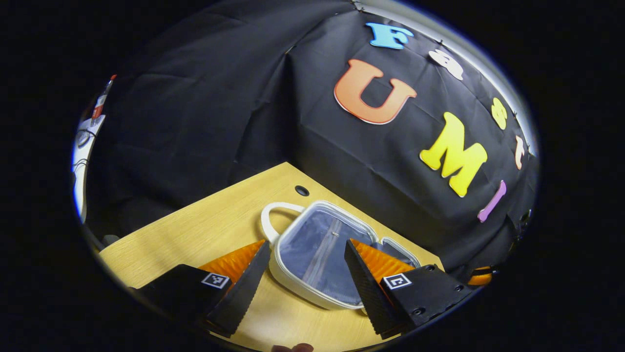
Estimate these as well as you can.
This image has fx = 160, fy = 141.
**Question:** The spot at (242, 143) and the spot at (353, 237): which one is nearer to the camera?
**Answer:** the spot at (353, 237)

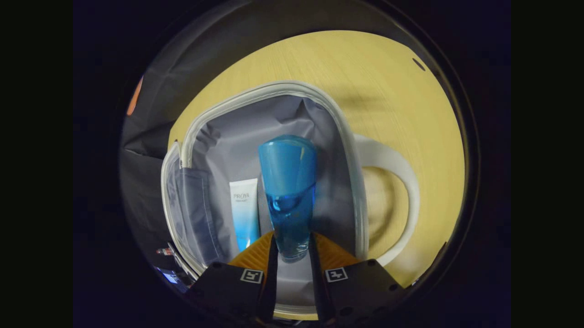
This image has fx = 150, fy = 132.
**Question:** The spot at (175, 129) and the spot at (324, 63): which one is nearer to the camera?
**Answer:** the spot at (324, 63)

